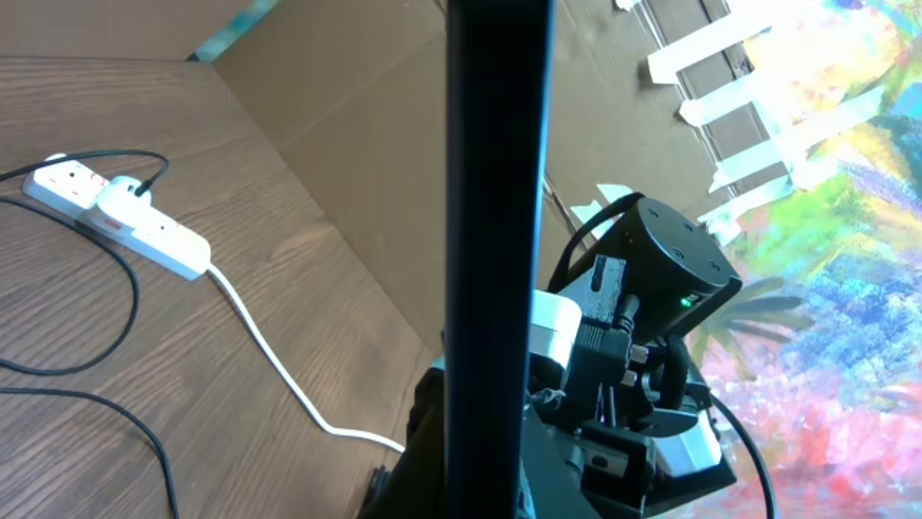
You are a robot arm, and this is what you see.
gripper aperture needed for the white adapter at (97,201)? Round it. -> My estimate is 7 cm.
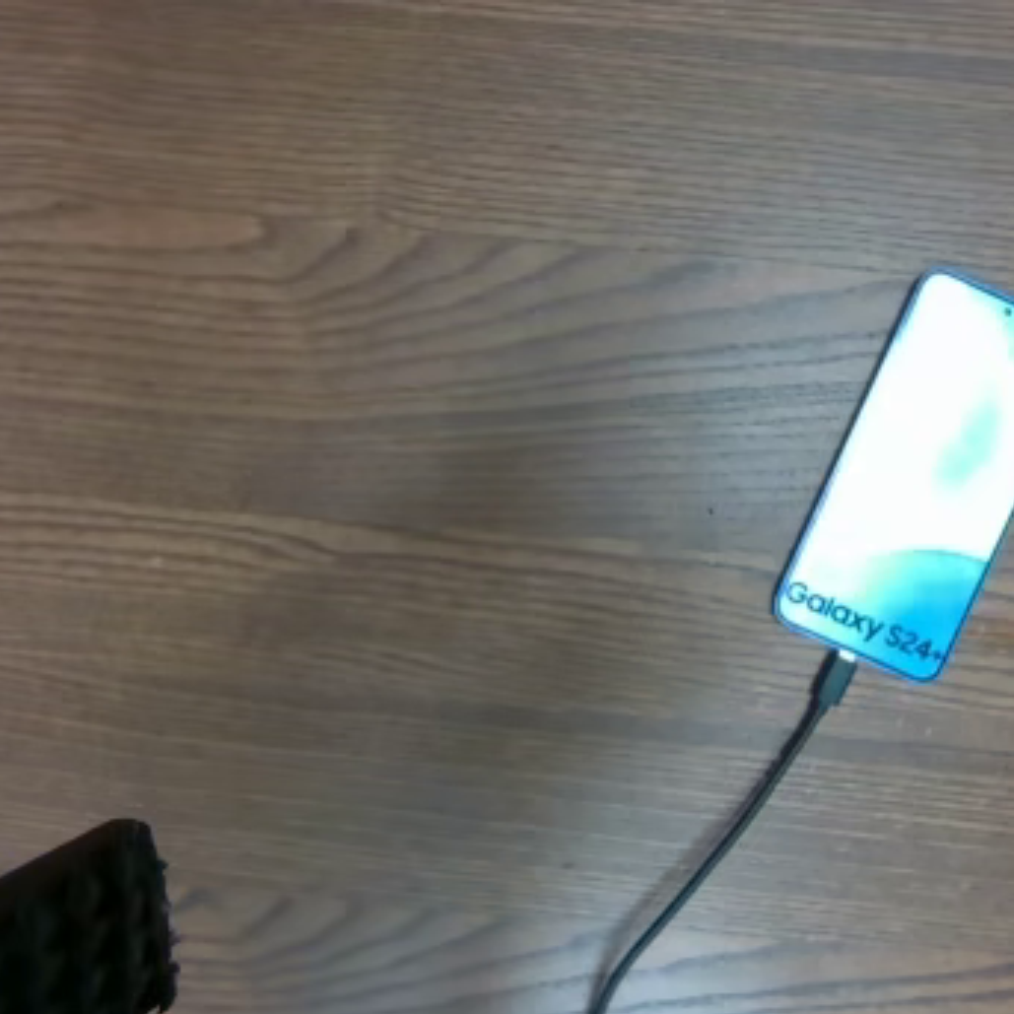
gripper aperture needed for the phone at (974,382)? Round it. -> My estimate is 7 cm.
